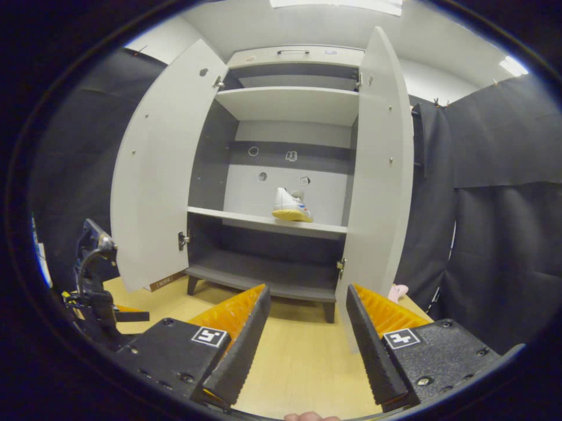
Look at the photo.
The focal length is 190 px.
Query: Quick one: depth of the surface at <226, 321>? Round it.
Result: 9 centimetres
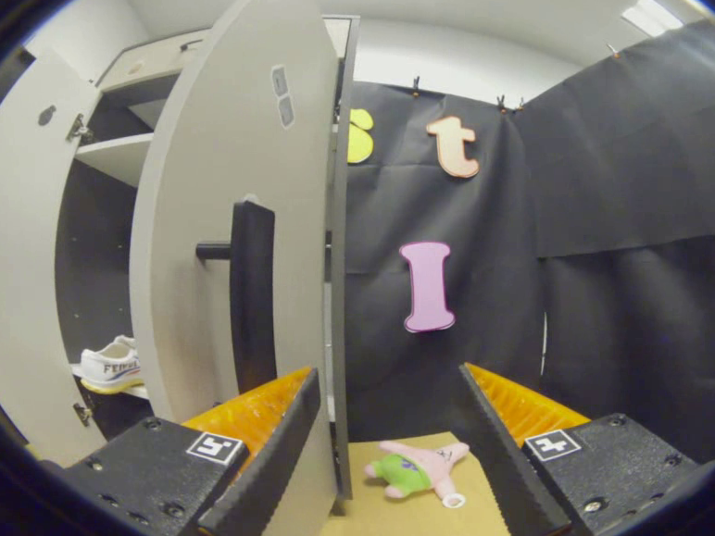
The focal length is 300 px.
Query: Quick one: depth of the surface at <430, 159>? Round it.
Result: 92 centimetres
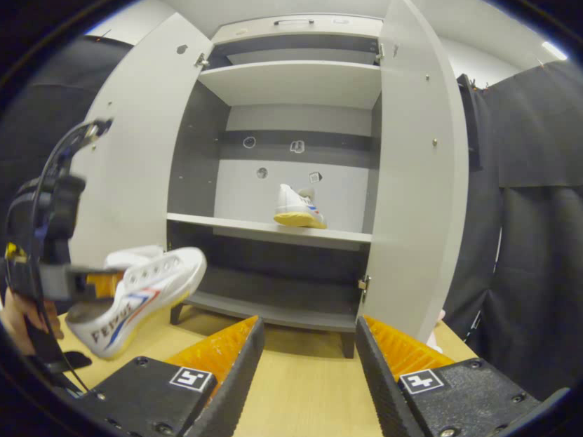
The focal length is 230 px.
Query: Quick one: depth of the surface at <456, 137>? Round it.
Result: 14 centimetres
